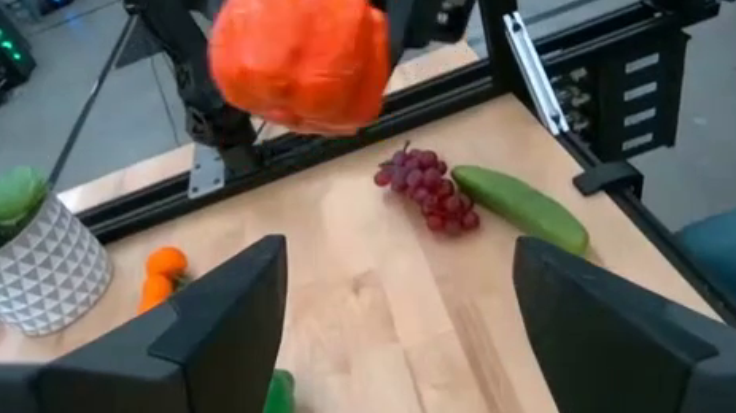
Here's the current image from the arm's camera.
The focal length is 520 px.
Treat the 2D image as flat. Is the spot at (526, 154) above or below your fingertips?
above
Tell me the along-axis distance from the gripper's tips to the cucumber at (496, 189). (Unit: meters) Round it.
approx. 0.37 metres
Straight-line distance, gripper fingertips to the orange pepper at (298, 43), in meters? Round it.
approx. 0.11 metres
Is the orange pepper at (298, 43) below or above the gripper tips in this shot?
above
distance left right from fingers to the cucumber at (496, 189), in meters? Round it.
0.13 metres right
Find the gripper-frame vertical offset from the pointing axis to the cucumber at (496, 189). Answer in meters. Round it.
0.13 metres down
